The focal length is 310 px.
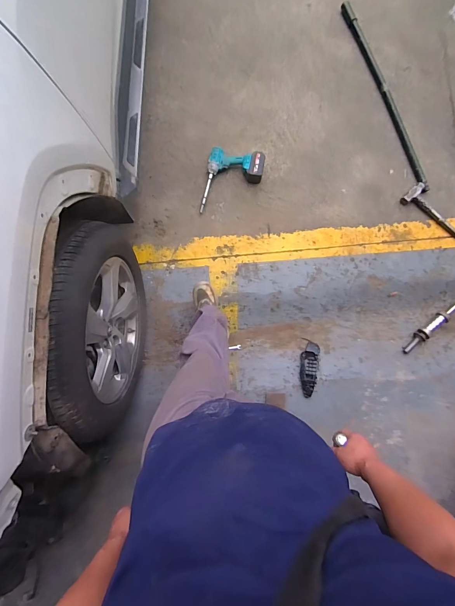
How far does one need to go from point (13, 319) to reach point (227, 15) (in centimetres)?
178.3

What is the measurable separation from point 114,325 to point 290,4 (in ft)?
5.79

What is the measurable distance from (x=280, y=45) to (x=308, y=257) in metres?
1.07

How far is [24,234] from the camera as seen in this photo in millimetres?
556

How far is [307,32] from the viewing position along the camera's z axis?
1.51 metres

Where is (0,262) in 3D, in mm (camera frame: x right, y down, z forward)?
(-380, -68, 512)

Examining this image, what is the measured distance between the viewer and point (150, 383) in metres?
1.38

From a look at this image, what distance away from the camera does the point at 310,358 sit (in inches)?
54.64

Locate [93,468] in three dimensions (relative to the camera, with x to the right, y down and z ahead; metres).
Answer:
(-0.542, 0.671, 1.243)

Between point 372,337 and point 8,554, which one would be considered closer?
point 8,554

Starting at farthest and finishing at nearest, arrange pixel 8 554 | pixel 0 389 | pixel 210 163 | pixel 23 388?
pixel 210 163 > pixel 8 554 > pixel 23 388 > pixel 0 389

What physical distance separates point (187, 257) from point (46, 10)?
2.966 feet

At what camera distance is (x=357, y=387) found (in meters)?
1.40

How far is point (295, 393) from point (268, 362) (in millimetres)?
176

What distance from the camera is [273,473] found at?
0.33m

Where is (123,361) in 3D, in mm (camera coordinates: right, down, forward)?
(-391, 221, 1151)

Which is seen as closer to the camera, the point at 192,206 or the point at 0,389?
the point at 0,389

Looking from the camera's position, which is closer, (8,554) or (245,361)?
(8,554)

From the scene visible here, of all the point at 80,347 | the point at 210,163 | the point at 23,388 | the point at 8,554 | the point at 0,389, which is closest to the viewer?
the point at 0,389

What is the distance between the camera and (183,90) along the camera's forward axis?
1485 millimetres

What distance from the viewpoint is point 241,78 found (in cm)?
147.4

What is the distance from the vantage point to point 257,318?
1415 millimetres

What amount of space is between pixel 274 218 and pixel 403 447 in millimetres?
1189
